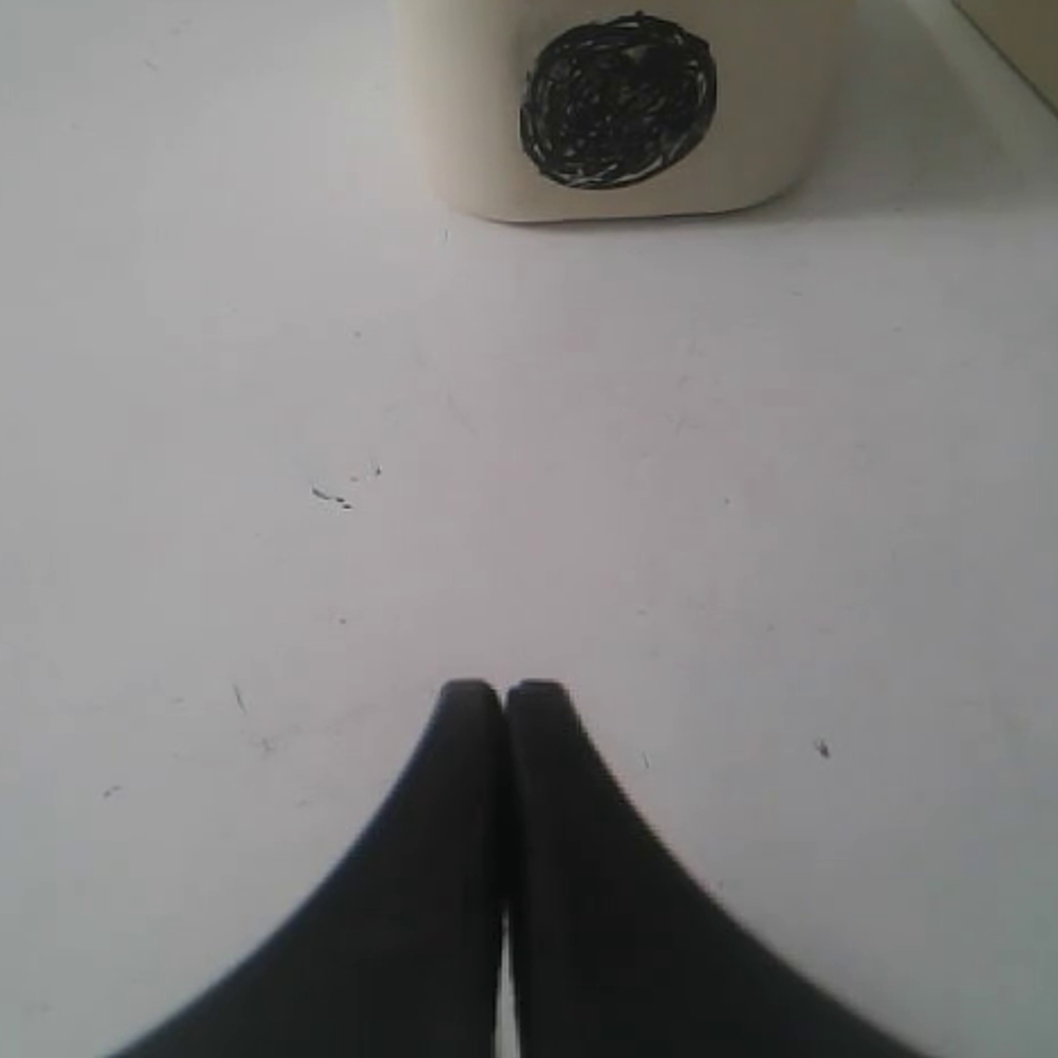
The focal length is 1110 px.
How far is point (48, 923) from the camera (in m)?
0.233
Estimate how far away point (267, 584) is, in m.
0.300
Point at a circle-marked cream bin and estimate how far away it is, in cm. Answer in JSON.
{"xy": [668, 96], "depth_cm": 38.3}
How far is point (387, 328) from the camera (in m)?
0.385
